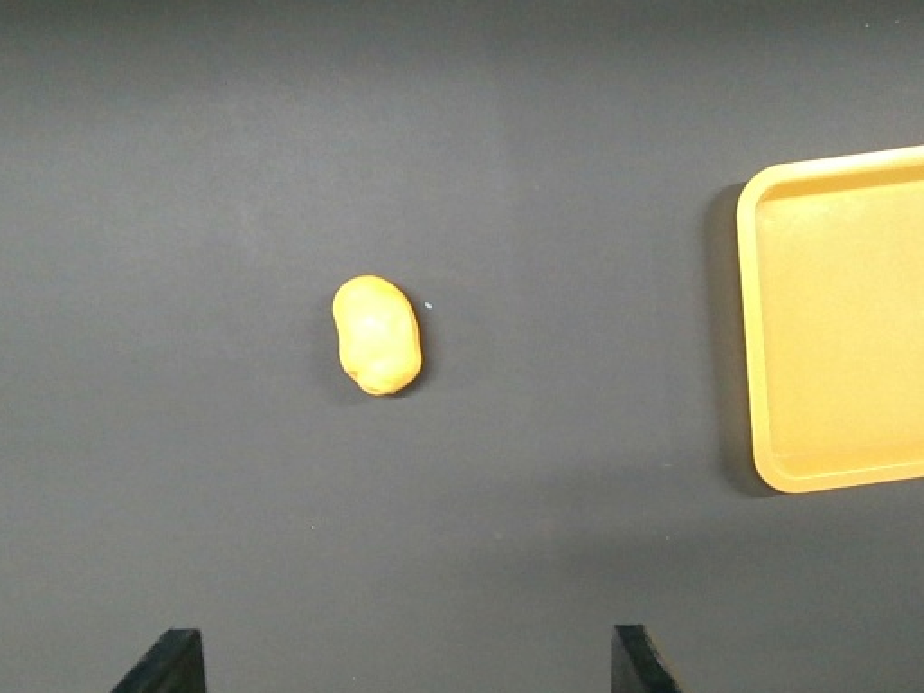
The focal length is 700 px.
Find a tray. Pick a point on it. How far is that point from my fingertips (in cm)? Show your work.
Where the fingertips would meet: at (410, 672), depth: about 16.4 cm
Tray: at (883, 258), depth: about 56.6 cm
Forward = object depth - fingertip depth = 56.6 - 16.4 = 40.2 cm
Right of the fingertips: about 36.1 cm
Down from the fingertips: about -18.6 cm
Distance = sqrt(forward^2 + right^2 + down^2) = sqrt(40.2^2 + 36.1^2 + (-18.6)^2) = 57.1 cm
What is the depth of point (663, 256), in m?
0.57
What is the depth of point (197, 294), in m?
0.57
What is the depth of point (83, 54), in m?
0.55
